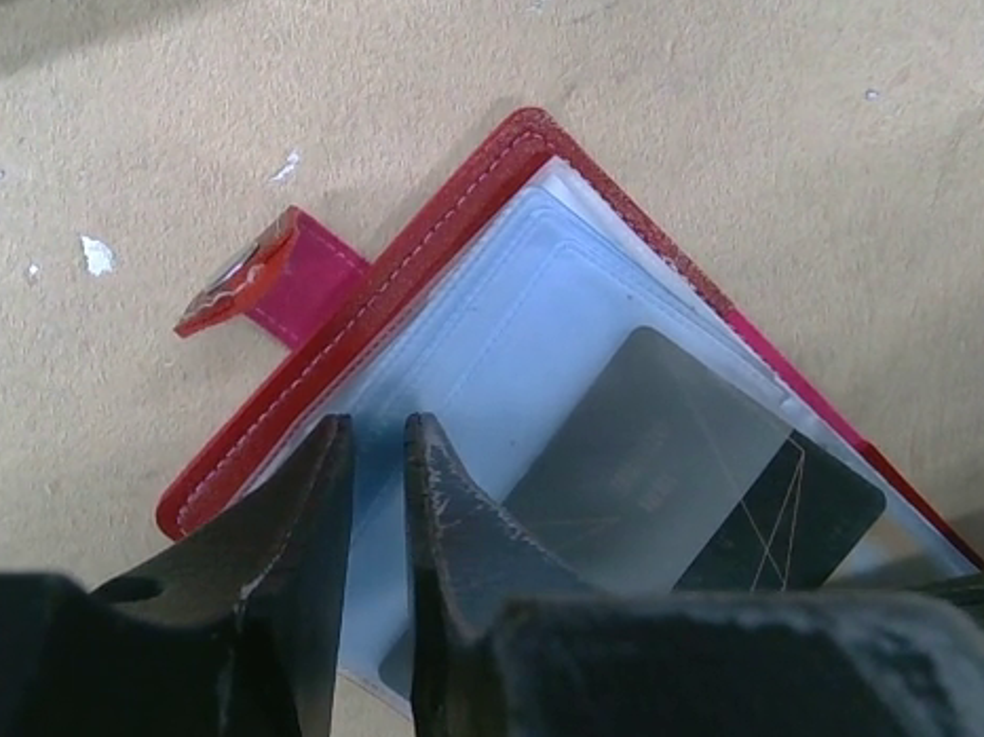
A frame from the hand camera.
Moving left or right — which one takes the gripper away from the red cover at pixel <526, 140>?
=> left
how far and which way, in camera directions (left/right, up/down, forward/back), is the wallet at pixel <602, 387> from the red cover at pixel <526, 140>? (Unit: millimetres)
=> right 14 mm, down 46 mm and back 2 mm
